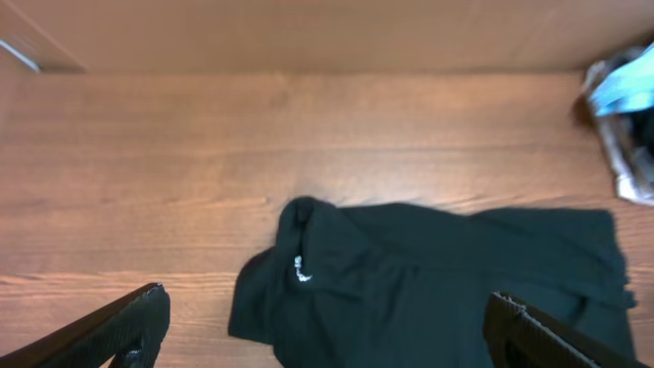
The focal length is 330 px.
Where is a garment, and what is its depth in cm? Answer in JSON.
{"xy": [362, 295], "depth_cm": 49.2}
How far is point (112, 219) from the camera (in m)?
0.540
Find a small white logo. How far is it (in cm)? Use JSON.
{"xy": [302, 277], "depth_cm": 45.7}
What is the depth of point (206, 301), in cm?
50.3
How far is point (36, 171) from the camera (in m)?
0.564
